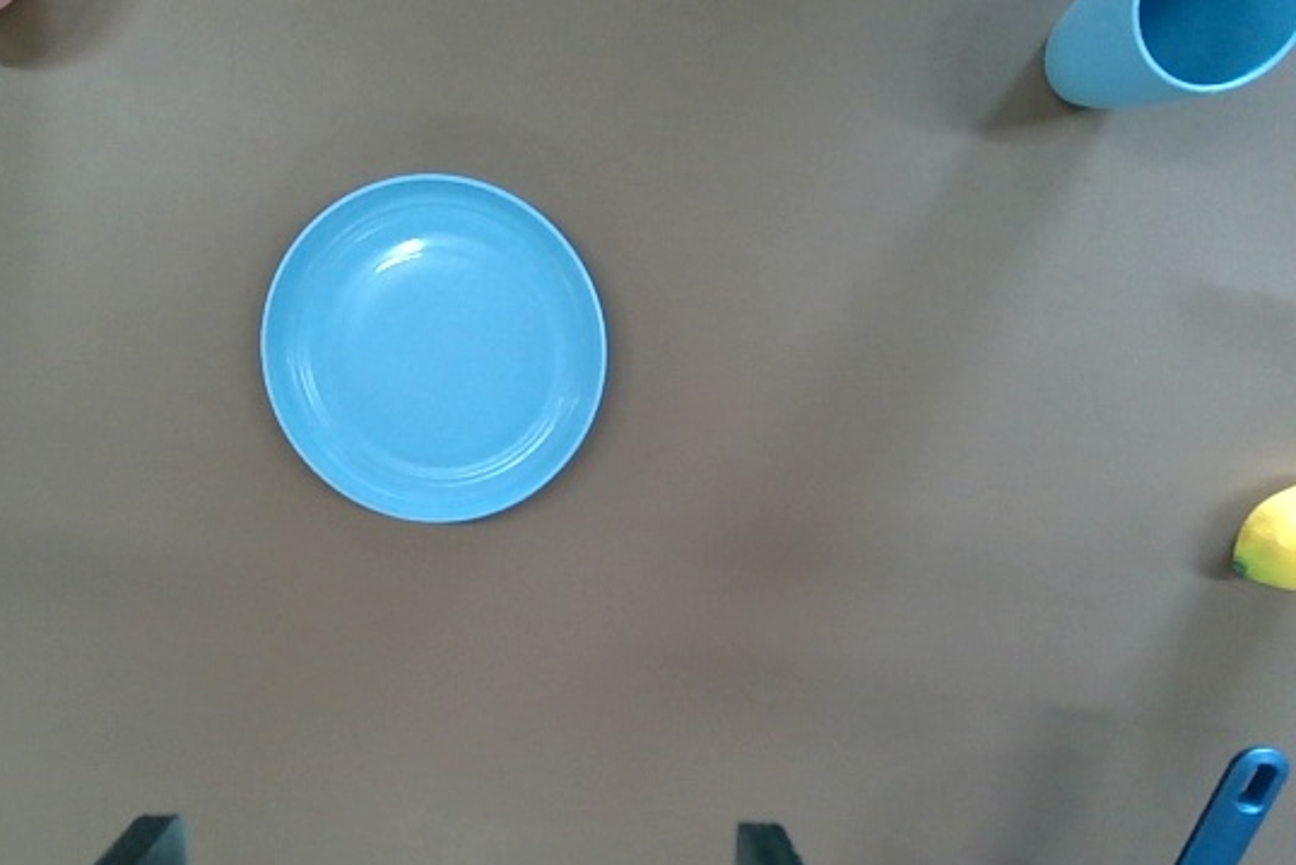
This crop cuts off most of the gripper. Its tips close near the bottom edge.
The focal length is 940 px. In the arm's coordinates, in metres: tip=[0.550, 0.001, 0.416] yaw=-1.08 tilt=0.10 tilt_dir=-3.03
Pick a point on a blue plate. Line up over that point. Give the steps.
Blue plate: pixel (432, 319)
Going straight down, the gripper lands at: (530, 465)
Gap right in the image ≈ -0.056 m
Gap up in the image ≈ 0.087 m
Image right, in the arm's axes = (cos(yaw), sin(yaw)) = (cos(-1.08), sin(-1.08)) = (0.471, -0.882)
Image up, in the arm's axes = (-sin(yaw), cos(yaw)) = (0.882, 0.471)
Move = gap right · image right + gap up · image up = -0.056 · (0.471, -0.882) + 0.087 · (0.882, 0.471) = (0.050, 0.090) m
Target = tip + move = (0.550, 0.001) + (0.050, 0.090) = (0.600, 0.091) m
Distance to move = √(0.050² + 0.090²) = 0.103 m
Lined up before the move (within 0.02 m)? 0.103 ≥ 0.02, so no
